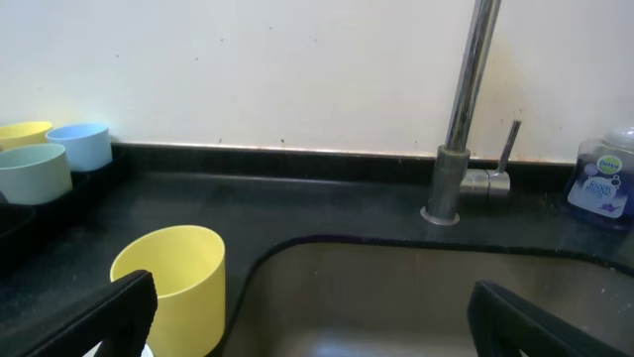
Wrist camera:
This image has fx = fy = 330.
(1) How far sideways must you move the gripper to be aligned with the faucet at (466,109), in centimetres? No need to be exact.
Solution: 16 cm right
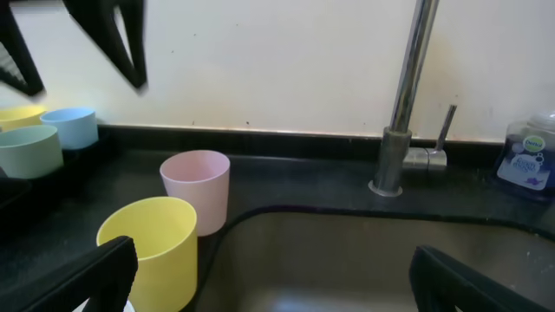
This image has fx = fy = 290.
(2) How far sideways must you move the gripper to be aligned with the faucet at (408,104), in centimetres? No need to be exact.
Solution: 16 cm right
